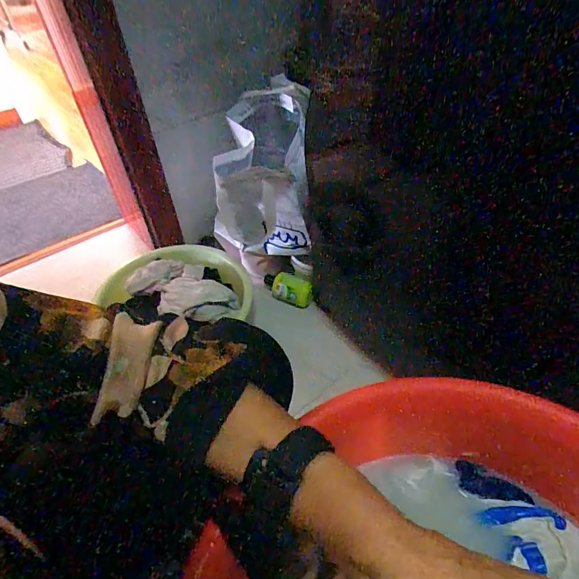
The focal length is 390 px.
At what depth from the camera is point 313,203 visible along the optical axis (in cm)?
85.9

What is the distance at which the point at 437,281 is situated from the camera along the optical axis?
34.23 inches

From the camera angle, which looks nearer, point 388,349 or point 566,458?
point 566,458

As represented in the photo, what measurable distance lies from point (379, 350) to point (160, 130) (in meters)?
0.767

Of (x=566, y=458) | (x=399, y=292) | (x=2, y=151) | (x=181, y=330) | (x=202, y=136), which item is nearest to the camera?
(x=181, y=330)

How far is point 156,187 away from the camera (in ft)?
3.418

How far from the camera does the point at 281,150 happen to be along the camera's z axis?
34.24 inches

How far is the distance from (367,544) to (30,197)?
2.009 m

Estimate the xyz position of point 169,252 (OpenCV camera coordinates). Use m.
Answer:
(-0.323, -0.100, 1.057)

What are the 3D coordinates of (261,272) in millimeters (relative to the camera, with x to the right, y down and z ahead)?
(-79, -49, 1119)

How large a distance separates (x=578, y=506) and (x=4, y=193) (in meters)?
2.157

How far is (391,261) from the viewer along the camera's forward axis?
2.974 feet

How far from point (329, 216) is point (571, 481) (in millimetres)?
625

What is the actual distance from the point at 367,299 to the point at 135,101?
2.357ft

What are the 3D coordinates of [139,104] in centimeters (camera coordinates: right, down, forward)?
(-33.9, -41.8, 88.4)

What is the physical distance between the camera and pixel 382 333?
1022 mm

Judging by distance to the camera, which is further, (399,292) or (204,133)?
(399,292)

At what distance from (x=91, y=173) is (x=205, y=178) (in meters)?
1.102

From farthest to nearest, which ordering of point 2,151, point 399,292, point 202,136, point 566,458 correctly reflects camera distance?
point 2,151 → point 399,292 → point 202,136 → point 566,458

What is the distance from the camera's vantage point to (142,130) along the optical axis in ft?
3.006

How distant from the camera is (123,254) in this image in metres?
1.490

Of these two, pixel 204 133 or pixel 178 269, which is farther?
pixel 178 269

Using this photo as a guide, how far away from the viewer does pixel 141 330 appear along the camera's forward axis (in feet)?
0.969
